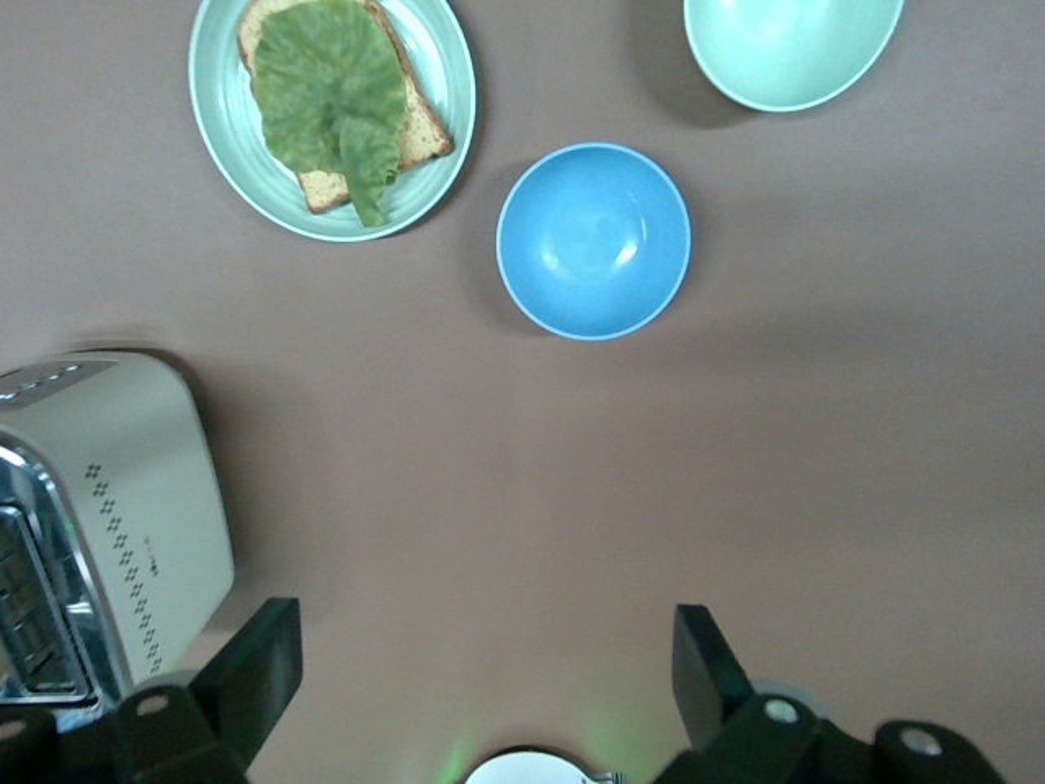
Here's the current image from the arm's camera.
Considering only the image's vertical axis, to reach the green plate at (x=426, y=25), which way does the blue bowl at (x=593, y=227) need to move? up
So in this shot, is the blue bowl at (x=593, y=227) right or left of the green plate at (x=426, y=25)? right
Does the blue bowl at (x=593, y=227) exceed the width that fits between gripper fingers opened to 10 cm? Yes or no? yes
